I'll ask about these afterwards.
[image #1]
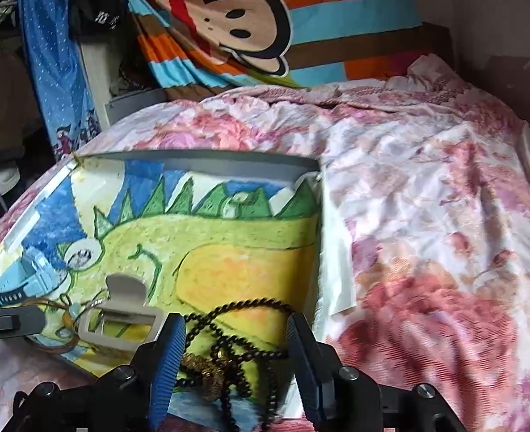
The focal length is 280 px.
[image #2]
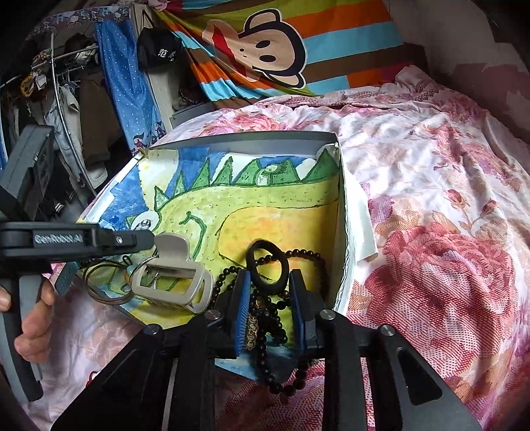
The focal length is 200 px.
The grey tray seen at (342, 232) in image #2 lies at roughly 14.0 cm from the camera.
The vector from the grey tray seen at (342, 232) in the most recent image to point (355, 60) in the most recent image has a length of 145.7 cm.
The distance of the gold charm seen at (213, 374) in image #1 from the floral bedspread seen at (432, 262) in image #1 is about 21.0 cm.
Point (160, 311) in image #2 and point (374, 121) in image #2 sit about 61.8 cm from each other.
